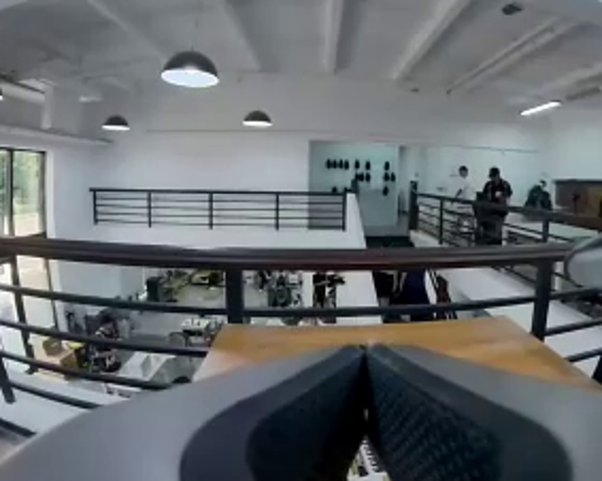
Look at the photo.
So is the spot at pixel [188, 322] further from the camera than 20 metres, would you say?
[A] No [B] Yes
-> [A] No
Which is at a greater distance from the camera, the spot at pixel [369, 209] or the spot at pixel [452, 54]?
[A] the spot at pixel [369, 209] [B] the spot at pixel [452, 54]
-> [A] the spot at pixel [369, 209]
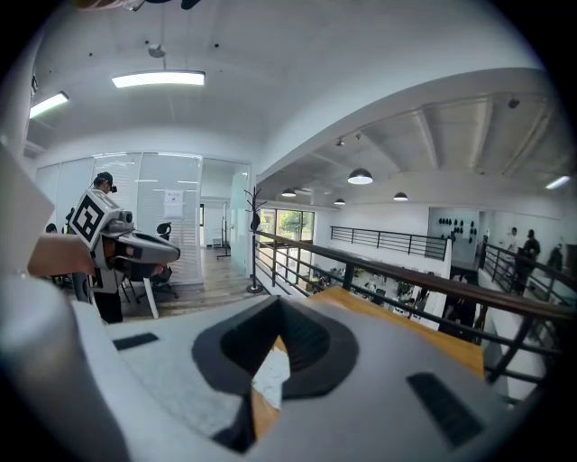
So is the spot at pixel [373, 230] further from the camera than 4 metres, would you say?
[A] Yes [B] No
-> [A] Yes
Which is at a greater distance from the camera, the spot at pixel [386, 121] or the spot at pixel [311, 235]?
[A] the spot at pixel [386, 121] [B] the spot at pixel [311, 235]
-> [B] the spot at pixel [311, 235]
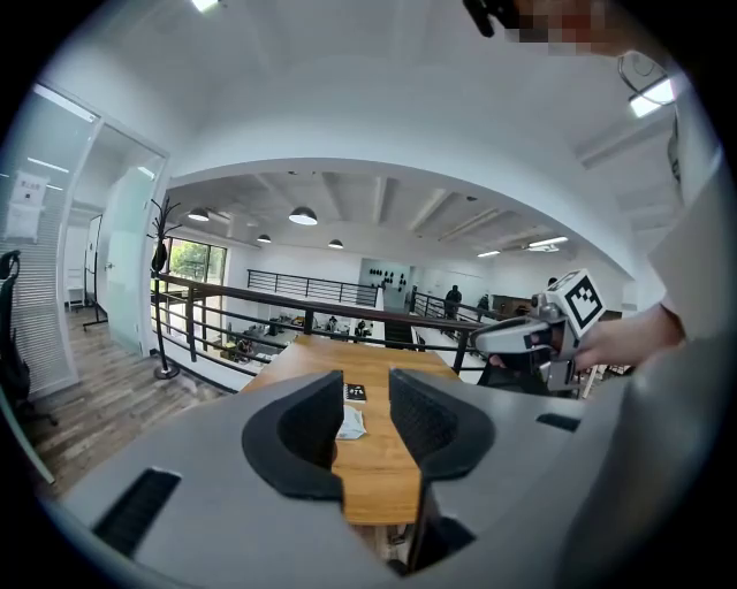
So is the pack @ [351, 425] further from the camera than 1.1 metres, would you say?
[A] Yes [B] No
-> [B] No
Which is at a greater distance from the camera, the spot at pixel [362, 300] or the spot at pixel [504, 188]?
[A] the spot at pixel [362, 300] [B] the spot at pixel [504, 188]
-> [A] the spot at pixel [362, 300]
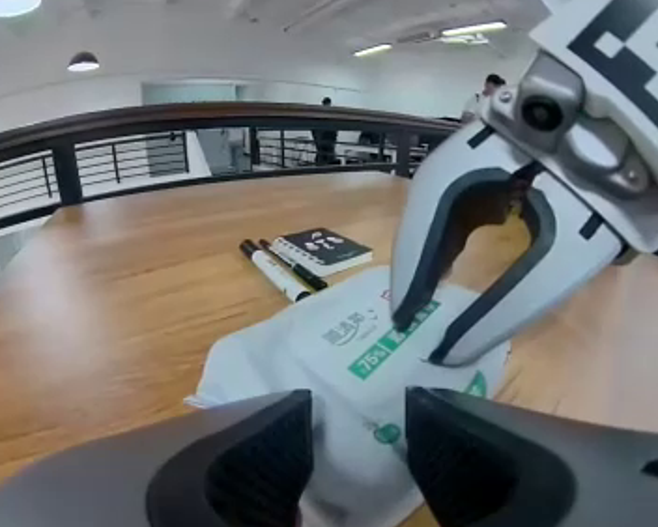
So is the spot at pixel [122, 215] further from the camera than 0.3 metres, would you say?
[A] No [B] Yes
-> [B] Yes
Which is at a greater distance from the camera, the spot at pixel [548, 64] or the spot at pixel [324, 113]?
[A] the spot at pixel [548, 64] [B] the spot at pixel [324, 113]
-> [B] the spot at pixel [324, 113]
